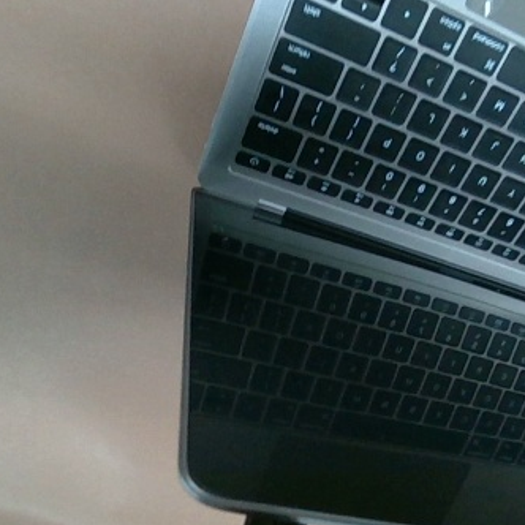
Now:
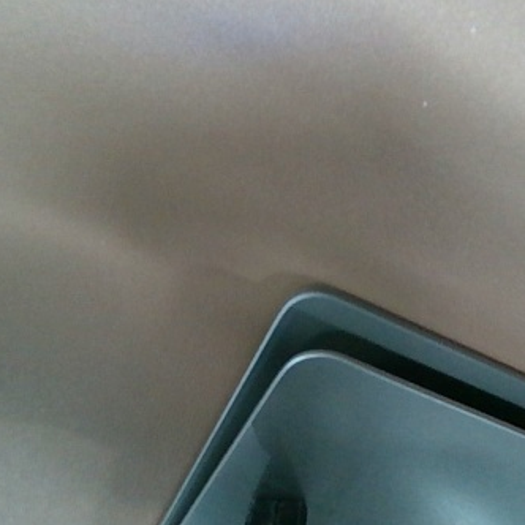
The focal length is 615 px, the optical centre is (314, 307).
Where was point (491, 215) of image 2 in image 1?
out of view
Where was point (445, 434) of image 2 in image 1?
out of view
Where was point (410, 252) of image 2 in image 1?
out of view
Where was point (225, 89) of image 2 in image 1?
out of view
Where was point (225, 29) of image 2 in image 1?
out of view
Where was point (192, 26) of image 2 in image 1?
out of view
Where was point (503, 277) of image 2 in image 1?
out of view
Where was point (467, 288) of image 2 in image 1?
out of view
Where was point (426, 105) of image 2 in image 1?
out of view
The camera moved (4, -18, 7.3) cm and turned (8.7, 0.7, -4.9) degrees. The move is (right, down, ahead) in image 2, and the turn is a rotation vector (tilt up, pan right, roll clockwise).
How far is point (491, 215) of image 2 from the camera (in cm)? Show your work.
Same point in image 1: out of view, so can't triangulate
Depth ≈ 15.3 cm
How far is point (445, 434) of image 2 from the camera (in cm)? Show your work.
Same point in image 1: out of view, so can't triangulate
Depth ≈ 16.9 cm
